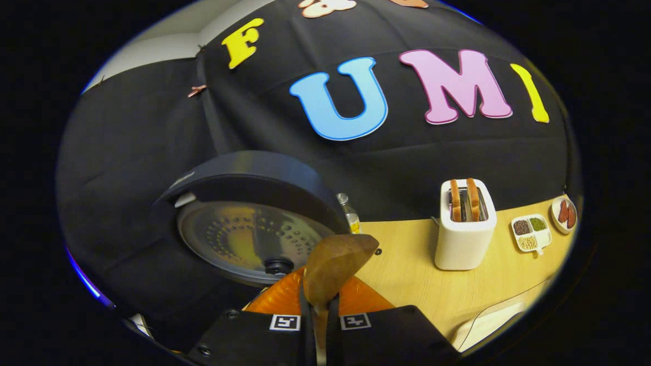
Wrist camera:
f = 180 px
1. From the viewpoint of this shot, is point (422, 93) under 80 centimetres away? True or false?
True
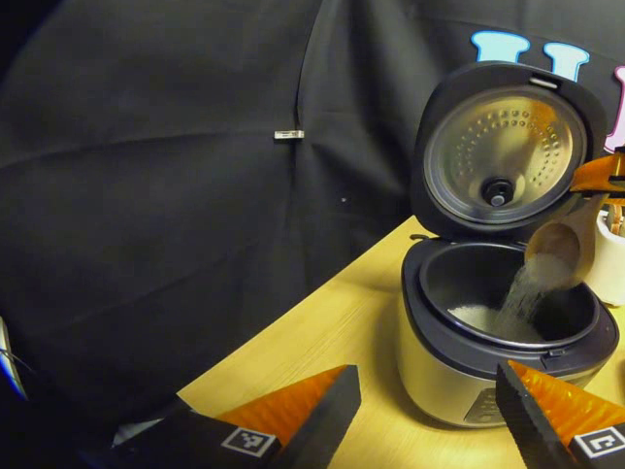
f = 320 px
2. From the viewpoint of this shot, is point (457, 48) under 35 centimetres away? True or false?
False
